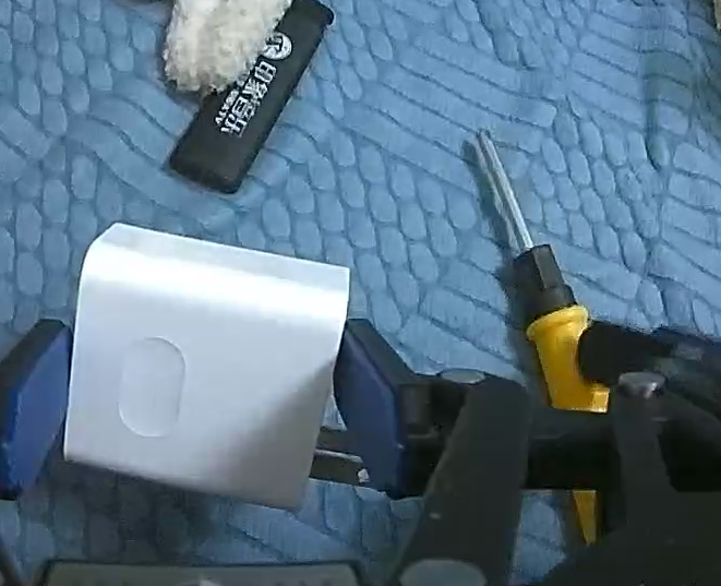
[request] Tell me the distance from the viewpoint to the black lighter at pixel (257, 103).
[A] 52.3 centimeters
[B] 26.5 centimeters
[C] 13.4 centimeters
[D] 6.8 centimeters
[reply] B
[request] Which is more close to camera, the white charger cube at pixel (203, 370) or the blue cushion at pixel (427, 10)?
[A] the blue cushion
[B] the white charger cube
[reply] B
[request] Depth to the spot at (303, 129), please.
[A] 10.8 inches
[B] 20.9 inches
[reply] A
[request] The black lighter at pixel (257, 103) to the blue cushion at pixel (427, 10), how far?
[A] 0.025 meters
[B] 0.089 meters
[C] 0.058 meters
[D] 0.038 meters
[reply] B
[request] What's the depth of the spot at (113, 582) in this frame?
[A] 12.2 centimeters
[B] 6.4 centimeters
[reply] B
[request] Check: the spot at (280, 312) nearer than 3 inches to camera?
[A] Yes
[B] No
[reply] B
